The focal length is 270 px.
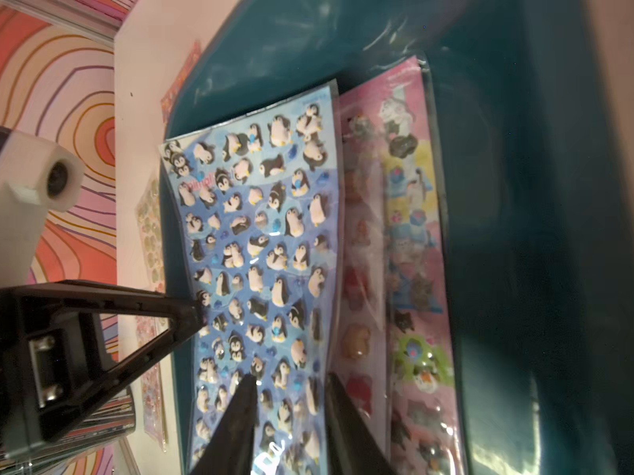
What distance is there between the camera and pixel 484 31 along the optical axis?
0.303 feet

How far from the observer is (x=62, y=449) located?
14.25 inches

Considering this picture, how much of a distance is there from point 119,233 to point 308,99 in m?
0.511

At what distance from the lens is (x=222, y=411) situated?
0.142 m

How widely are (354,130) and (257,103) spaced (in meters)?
0.046

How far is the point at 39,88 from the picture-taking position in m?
0.408

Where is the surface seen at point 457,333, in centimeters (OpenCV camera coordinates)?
(5.4, 3.5, 11.1)

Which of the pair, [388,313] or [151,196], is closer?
[388,313]

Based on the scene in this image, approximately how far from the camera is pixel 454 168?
0.333 ft

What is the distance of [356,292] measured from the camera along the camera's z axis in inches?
4.80

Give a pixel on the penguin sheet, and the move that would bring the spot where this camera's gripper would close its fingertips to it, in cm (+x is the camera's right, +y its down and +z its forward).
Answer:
(262, 247), offset (-1.6, -4.6, 2.7)

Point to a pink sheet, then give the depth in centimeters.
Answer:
(406, 247), 11.7 centimeters

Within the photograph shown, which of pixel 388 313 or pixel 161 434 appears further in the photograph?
pixel 161 434

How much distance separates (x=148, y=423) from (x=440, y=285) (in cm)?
49.7

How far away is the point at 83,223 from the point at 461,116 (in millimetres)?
643

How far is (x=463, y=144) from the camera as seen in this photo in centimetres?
9.9

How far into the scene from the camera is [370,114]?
11.5 cm

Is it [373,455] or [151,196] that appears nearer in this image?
[373,455]

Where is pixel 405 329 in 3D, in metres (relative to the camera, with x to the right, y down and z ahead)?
(0.038, 0.038, 0.123)
